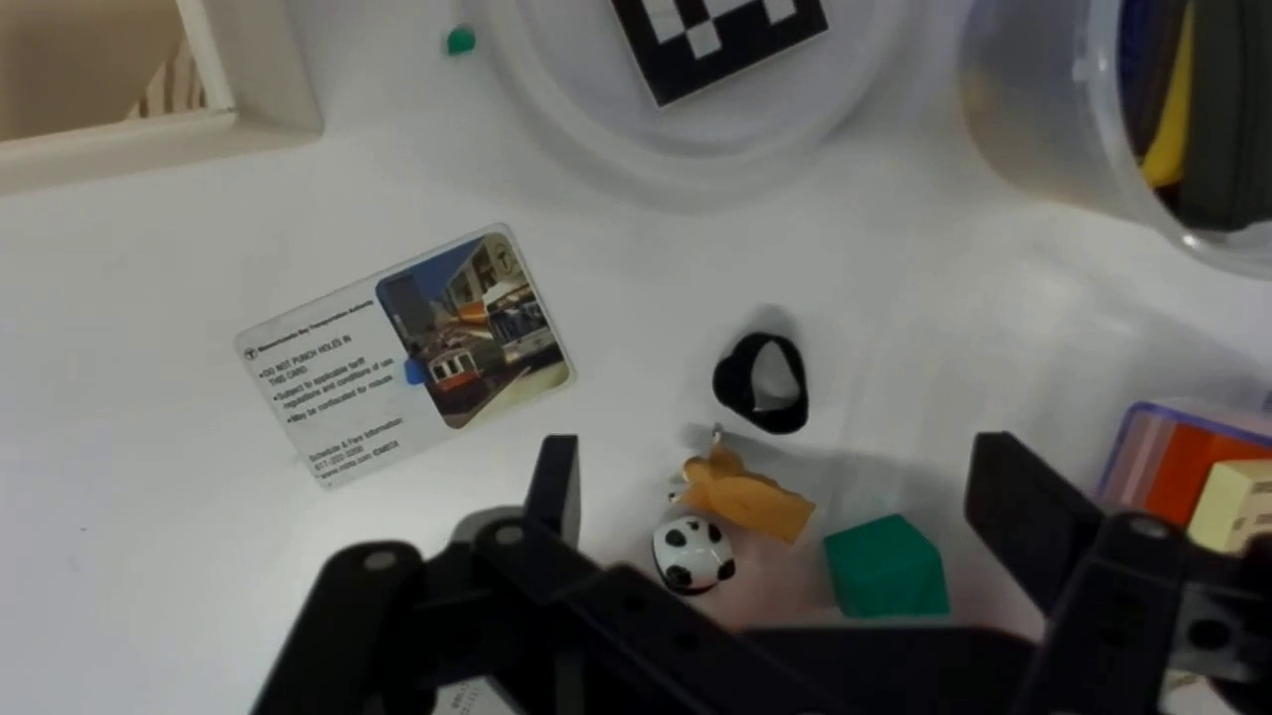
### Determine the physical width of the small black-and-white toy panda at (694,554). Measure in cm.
2.4cm

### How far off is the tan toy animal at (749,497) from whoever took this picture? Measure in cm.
22.8cm

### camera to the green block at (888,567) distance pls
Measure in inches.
9.0in

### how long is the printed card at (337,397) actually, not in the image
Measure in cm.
8.7cm

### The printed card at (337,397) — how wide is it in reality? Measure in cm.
5.4cm

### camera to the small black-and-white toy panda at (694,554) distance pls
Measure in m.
0.226m

